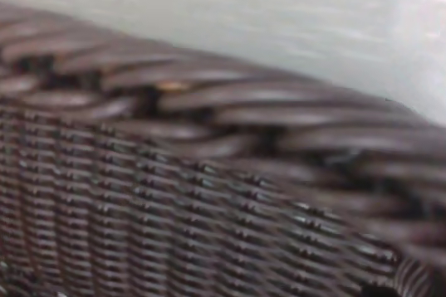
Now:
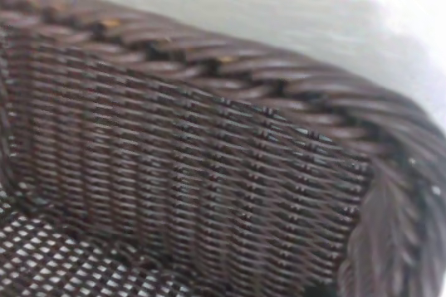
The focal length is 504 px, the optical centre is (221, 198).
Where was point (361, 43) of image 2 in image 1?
[392, 45]
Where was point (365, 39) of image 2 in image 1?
[397, 39]
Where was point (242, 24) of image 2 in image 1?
[224, 23]
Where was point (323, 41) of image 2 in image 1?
[337, 43]
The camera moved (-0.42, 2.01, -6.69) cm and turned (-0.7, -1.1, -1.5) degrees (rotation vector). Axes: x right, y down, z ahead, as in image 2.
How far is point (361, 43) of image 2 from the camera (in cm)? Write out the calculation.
In image 1: (392, 45)
Lens distortion: small
With the camera's turn undone = (392, 45) rotated by (0.7, 1.1, 1.5) degrees = (408, 42)
Parallax in x = 408 - 361 = 47 px
Pixels from centre = 408 - 221 = 187 px
Depth = (focal length × move right - pixels from centre × move ahead) / parallax = (504 × (-0.42) - 187 × (-6.69)) / 47 = (-211.68 - (-1251.03)) / 47 = 1039.35 / 47 = 22.1 cm
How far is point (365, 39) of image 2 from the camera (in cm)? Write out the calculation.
In image 1: (397, 39)
Lens distortion: small
With the camera's turn undone = (397, 39) rotated by (0.7, 1.1, 1.5) degrees = (413, 36)
Parallax in x = 413 - 365 = 48 px
Pixels from centre = 413 - 221 = 192 px
Depth = (focal length × move right - pixels from centre × move ahead) / parallax = (504 × (-0.42) - 192 × (-6.69)) / 48 = (-211.68 - (-1284.48)) / 48 = 1072.8 / 48 = 22.3 cm
